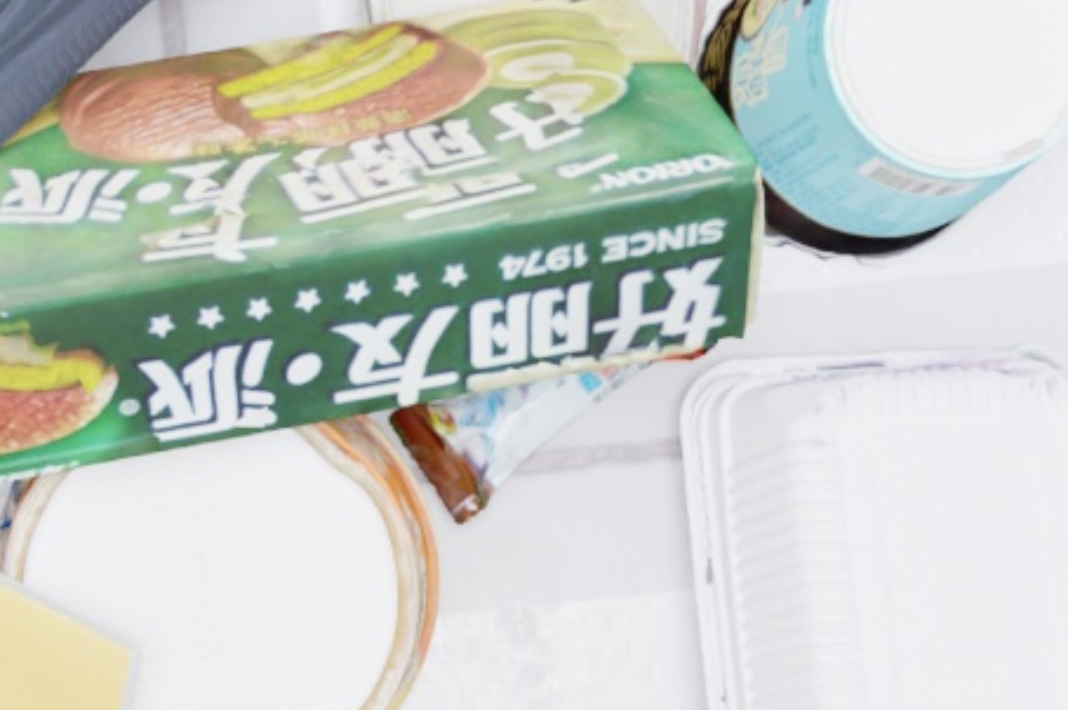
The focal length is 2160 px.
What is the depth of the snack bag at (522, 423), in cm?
70.7
